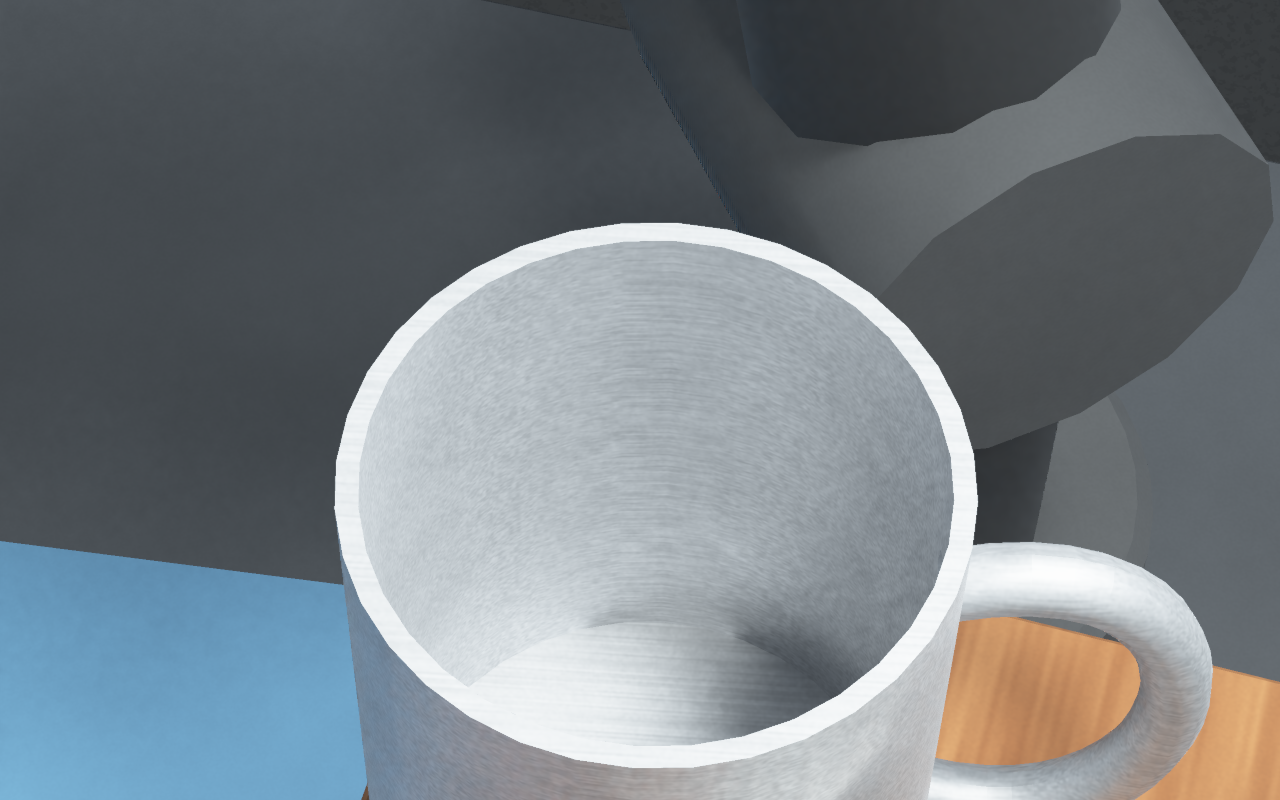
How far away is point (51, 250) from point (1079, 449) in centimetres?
25.7

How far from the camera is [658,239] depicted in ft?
1.52

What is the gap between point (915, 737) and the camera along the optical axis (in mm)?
453

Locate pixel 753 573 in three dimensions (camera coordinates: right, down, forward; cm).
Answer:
(1.7, 2.7, 53.0)

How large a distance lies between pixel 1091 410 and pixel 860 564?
285 millimetres

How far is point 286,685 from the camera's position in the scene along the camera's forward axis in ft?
2.55

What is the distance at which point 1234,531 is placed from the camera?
80.5cm

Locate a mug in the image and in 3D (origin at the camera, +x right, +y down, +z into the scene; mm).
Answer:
(697, 544), at (9, 22, 528)

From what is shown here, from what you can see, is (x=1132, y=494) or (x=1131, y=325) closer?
(x=1131, y=325)

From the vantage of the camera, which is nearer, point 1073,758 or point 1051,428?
point 1073,758

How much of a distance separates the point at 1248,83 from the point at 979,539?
3.919 ft

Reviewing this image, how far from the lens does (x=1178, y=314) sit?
25.88 inches

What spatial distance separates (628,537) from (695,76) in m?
0.15

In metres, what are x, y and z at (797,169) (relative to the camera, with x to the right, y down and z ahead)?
(0.028, -0.041, 0.623)

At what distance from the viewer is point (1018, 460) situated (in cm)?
71.3

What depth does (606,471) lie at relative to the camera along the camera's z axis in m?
0.51

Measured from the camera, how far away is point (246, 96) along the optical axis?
0.87 m

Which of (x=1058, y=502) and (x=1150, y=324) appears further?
(x=1058, y=502)
